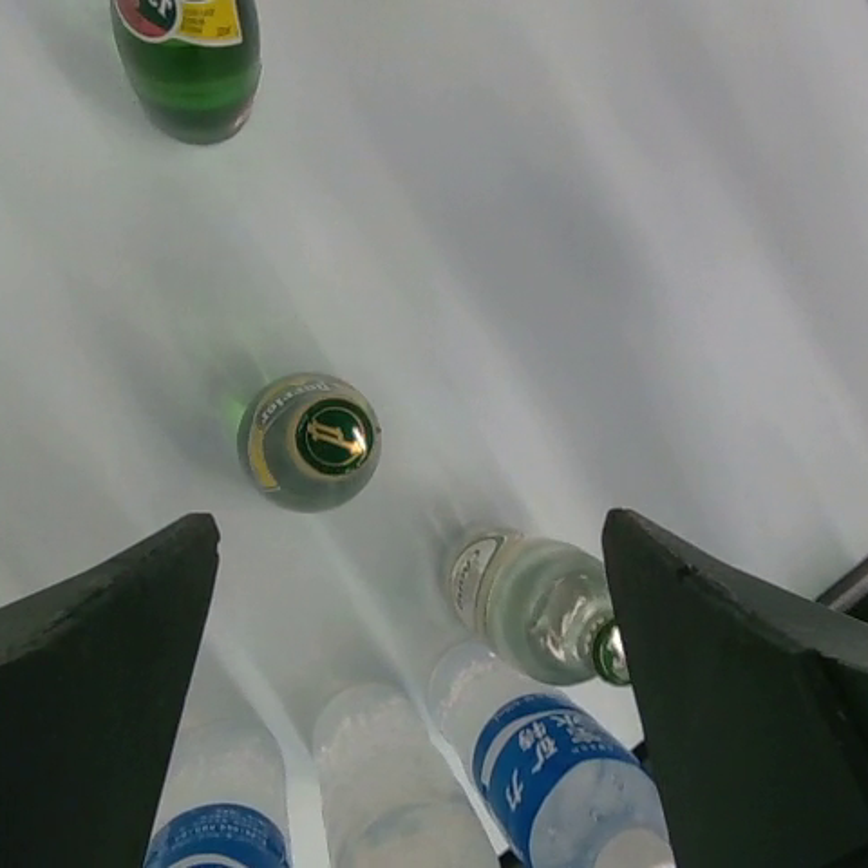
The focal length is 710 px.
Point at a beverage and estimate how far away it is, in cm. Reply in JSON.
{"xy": [574, 800], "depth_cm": 25.9}
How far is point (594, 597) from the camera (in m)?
0.289
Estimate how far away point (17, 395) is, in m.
0.375
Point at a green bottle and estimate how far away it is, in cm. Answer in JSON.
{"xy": [190, 53], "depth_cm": 30.6}
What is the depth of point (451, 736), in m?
0.368
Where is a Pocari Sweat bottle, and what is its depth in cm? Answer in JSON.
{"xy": [396, 809], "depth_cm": 27.5}
